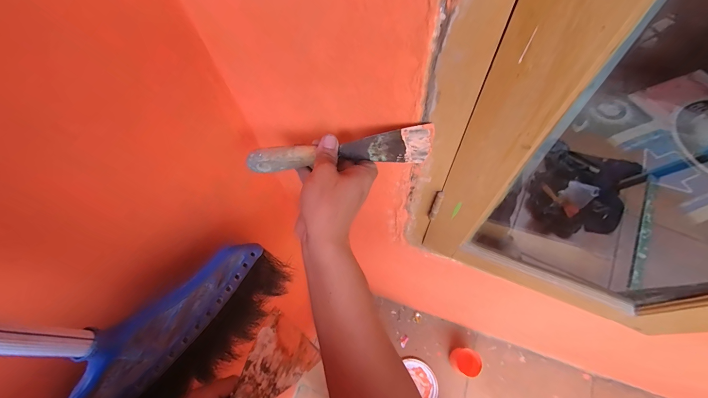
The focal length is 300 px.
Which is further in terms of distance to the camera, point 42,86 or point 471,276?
point 471,276

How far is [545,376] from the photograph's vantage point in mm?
1086

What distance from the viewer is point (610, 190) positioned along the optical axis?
4.570ft

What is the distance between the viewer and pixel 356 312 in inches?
10.64

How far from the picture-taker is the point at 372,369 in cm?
26.5

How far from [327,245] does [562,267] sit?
118.6 centimetres

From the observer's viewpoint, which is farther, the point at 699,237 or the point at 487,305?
the point at 699,237

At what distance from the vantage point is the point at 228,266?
1.237 feet

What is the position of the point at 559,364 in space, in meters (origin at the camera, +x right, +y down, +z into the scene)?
(0.745, 0.602, 1.097)

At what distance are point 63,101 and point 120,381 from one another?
0.838 feet

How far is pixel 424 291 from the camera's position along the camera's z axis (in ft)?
4.200

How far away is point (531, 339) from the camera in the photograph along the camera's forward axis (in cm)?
111.7

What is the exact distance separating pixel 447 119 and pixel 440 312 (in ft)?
3.679

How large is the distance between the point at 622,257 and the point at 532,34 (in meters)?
1.554

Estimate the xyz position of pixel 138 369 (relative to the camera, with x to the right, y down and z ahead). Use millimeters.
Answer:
(-217, 172, 305)

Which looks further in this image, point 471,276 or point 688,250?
point 688,250

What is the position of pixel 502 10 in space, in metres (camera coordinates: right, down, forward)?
(0.096, -0.122, 0.195)

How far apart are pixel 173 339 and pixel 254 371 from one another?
101 mm

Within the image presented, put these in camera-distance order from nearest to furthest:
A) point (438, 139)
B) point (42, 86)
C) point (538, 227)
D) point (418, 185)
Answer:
point (42, 86) → point (438, 139) → point (418, 185) → point (538, 227)

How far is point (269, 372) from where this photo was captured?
373mm

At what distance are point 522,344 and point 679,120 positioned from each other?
101.9 centimetres

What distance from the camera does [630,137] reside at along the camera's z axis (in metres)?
1.064

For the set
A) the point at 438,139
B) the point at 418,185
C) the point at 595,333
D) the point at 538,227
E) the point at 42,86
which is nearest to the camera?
the point at 42,86
